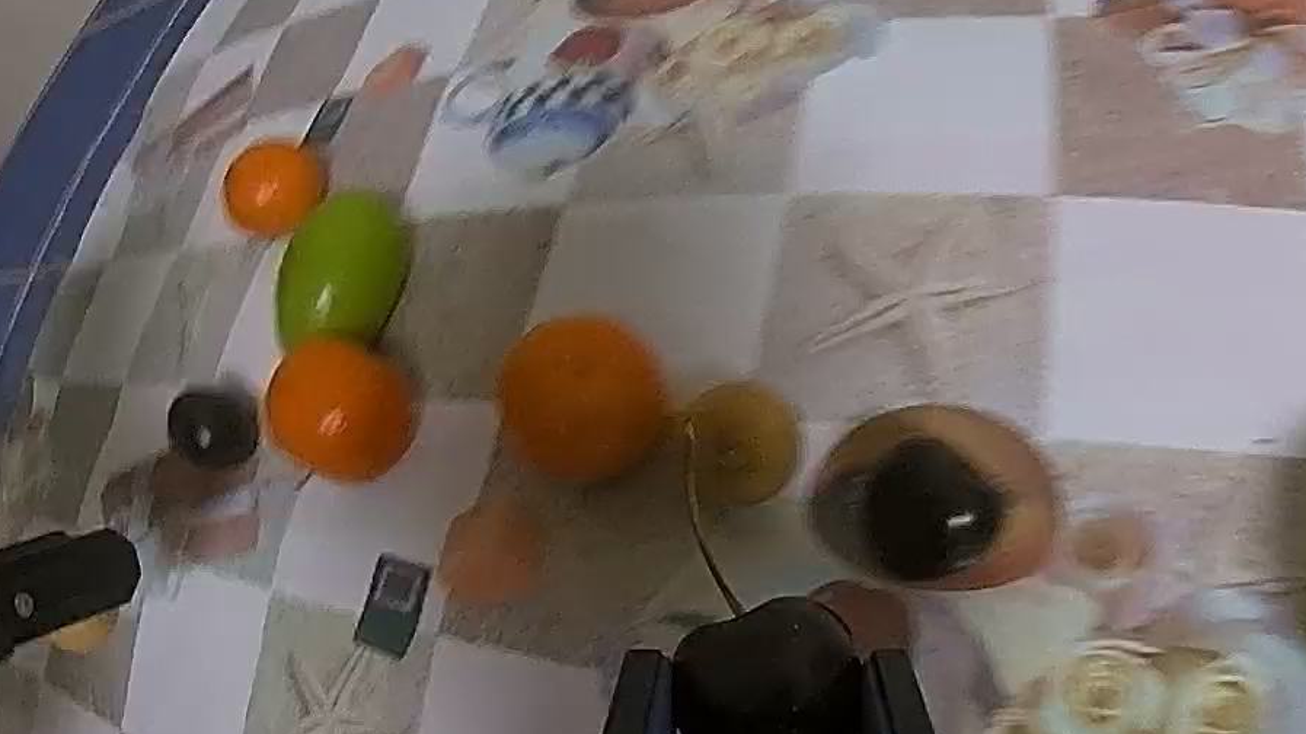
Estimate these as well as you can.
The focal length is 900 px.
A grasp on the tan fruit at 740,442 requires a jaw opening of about two centimetres.
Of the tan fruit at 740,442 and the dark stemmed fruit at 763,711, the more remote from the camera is the tan fruit.
